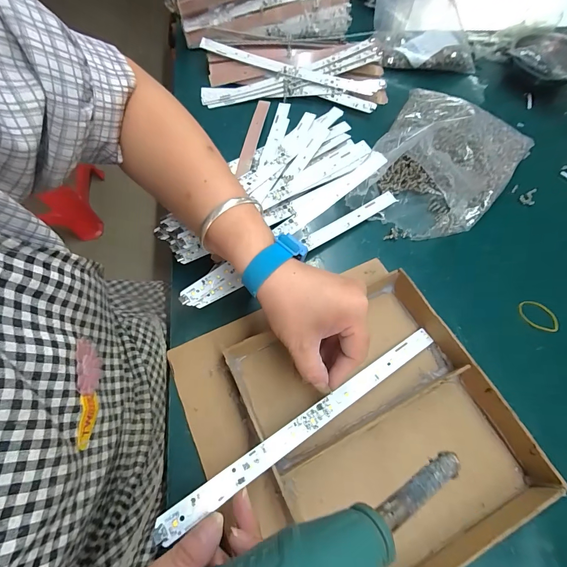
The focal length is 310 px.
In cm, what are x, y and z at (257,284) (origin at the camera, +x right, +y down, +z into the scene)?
(-2.0, 0.1, 24.2)

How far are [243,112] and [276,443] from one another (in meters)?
0.464

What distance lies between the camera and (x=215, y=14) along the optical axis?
0.535 metres

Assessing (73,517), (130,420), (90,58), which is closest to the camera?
(73,517)

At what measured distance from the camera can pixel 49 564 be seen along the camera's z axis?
175 mm

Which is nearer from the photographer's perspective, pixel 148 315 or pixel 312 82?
pixel 148 315

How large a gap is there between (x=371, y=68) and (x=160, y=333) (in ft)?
1.751

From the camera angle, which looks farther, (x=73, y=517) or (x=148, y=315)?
(x=148, y=315)

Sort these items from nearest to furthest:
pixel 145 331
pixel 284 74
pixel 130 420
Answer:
pixel 130 420 → pixel 145 331 → pixel 284 74

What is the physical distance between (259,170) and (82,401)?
30.7cm

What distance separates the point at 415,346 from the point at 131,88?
1.141 ft

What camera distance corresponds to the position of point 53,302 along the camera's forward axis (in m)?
0.202

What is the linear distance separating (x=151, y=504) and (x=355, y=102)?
58.8cm

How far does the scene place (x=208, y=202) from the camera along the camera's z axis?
0.259m

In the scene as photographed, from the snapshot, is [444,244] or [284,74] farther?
[284,74]

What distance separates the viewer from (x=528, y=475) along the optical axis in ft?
0.901

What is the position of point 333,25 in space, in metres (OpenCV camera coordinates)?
(0.091, -0.468, 0.567)

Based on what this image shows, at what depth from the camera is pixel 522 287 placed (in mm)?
371

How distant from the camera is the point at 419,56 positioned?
21.69 inches

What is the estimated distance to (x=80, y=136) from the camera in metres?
0.218

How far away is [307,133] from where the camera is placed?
0.445 m

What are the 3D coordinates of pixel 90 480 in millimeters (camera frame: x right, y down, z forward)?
(-131, 134, 212)

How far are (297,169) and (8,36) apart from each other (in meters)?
0.291
